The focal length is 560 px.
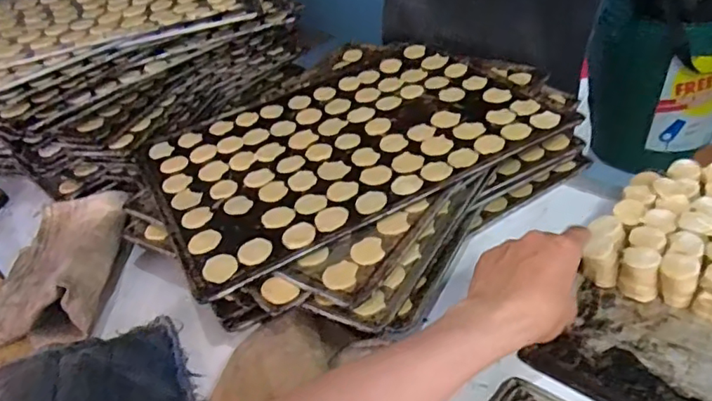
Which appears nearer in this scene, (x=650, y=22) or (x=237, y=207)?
(x=237, y=207)

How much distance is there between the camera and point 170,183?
0.640 m

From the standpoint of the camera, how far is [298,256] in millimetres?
515

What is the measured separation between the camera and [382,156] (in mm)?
628

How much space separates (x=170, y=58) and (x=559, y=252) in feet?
1.881

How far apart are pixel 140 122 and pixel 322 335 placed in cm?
42.7

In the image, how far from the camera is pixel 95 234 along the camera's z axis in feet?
2.145

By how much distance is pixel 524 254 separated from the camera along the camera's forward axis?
0.440 meters

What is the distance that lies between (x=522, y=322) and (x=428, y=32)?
61.8 cm

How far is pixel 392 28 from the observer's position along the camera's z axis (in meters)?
0.982

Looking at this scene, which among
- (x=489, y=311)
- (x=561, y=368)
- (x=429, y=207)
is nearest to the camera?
(x=489, y=311)

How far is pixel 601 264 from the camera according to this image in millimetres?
531

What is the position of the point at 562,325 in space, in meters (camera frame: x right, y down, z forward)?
(0.155, 0.094, 0.418)

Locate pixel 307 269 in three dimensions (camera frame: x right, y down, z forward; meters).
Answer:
(-0.044, 0.062, 0.504)

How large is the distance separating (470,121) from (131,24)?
0.471 metres

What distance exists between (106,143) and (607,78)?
163.7 cm

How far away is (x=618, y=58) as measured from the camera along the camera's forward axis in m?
1.788

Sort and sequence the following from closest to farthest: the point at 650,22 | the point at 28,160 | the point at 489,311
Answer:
1. the point at 489,311
2. the point at 28,160
3. the point at 650,22

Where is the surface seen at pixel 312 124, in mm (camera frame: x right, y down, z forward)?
(-56, -96, 708)

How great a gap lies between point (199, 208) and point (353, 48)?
1.354 ft

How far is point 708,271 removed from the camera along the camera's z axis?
49.7 cm

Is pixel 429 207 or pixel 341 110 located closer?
pixel 429 207

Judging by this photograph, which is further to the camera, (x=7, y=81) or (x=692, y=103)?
(x=692, y=103)
